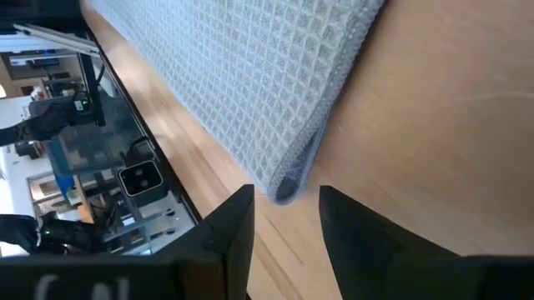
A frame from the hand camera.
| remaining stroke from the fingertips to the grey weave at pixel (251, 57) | 6 centimetres. |
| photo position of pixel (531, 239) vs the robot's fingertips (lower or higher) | Lower. |
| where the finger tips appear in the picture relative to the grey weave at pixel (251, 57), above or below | Below. |
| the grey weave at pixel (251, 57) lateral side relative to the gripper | Left. |
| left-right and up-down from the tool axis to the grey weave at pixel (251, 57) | Left 2 centimetres, then up 5 centimetres. |
